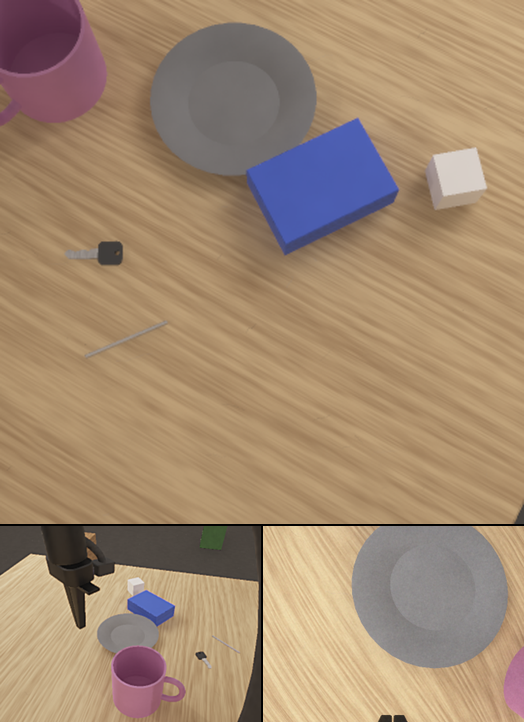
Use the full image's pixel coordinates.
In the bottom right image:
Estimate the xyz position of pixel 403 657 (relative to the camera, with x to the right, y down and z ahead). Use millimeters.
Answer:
(8, 27, 143)

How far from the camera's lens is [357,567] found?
5.57 inches

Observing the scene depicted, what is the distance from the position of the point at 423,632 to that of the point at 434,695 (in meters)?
0.063

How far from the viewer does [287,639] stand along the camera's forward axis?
155mm

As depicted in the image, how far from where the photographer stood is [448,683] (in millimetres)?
159

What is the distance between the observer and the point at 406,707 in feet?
0.520

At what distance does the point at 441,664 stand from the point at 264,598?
7.41 inches

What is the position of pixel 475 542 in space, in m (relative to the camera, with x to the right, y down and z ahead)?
(0.077, -0.079, 0.146)

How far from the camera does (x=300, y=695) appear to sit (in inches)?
6.15

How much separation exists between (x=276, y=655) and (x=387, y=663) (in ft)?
0.379

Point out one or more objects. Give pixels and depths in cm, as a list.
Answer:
- plate (429, 589): 15.4 cm

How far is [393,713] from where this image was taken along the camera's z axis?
0.158 metres

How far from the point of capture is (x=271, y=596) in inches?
6.07

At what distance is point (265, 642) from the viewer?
155mm
